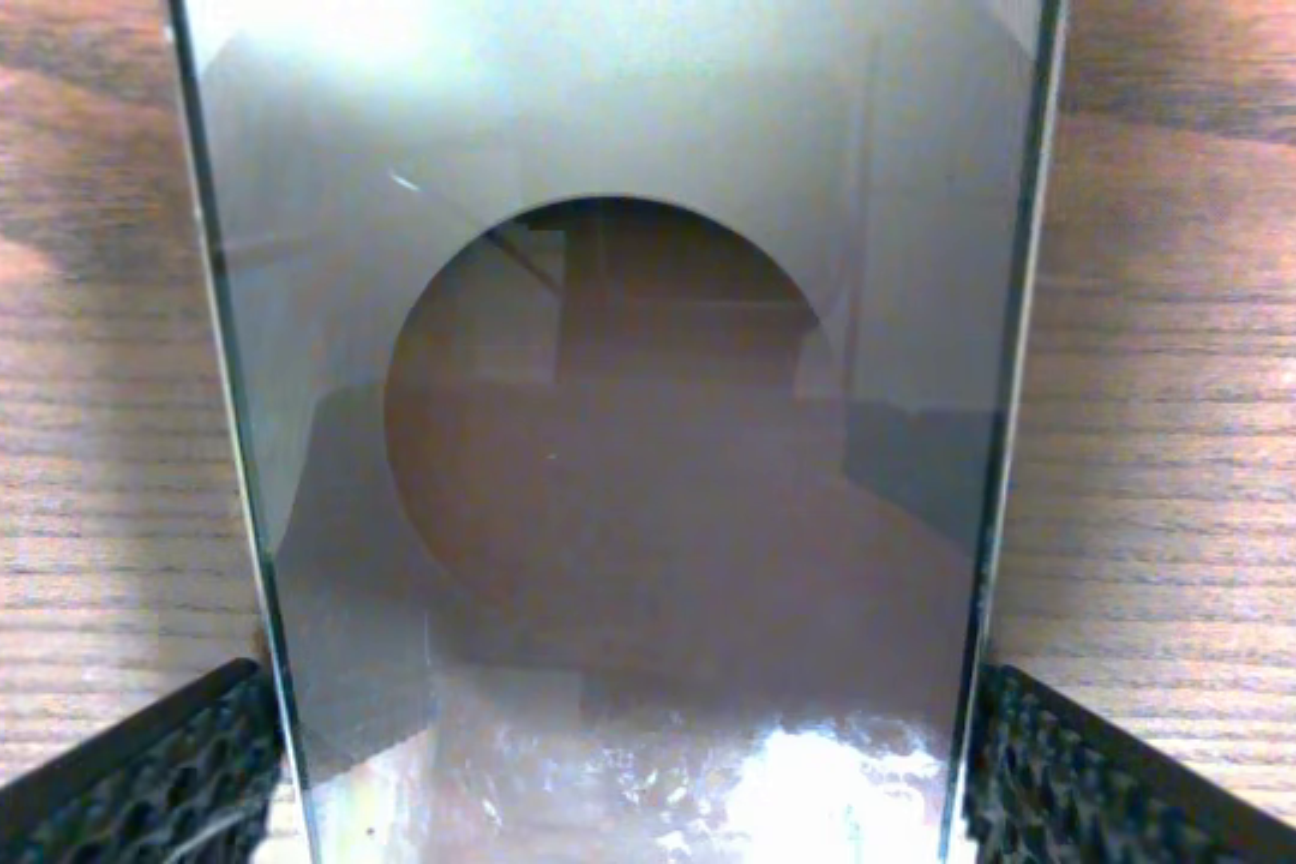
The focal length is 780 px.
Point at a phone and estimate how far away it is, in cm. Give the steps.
Position in the image: (622, 236)
Opposite edges: (236, 430), (1009, 430)
Span in the image = 1009 - 236 = 773 px
Actual span ≈ 8.2 cm
Depth = focal length × actual span / span in the image = 780 × 8.2 / 773 = 8.3 cm
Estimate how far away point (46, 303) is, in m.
0.083
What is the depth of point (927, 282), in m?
0.077
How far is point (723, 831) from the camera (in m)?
0.094
